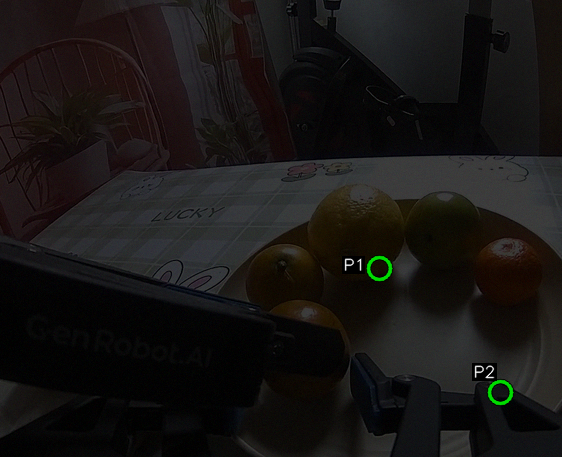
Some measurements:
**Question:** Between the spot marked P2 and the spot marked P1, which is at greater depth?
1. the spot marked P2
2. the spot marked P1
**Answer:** 2.

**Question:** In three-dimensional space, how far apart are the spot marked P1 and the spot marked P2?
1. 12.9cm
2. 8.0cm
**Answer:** 1.

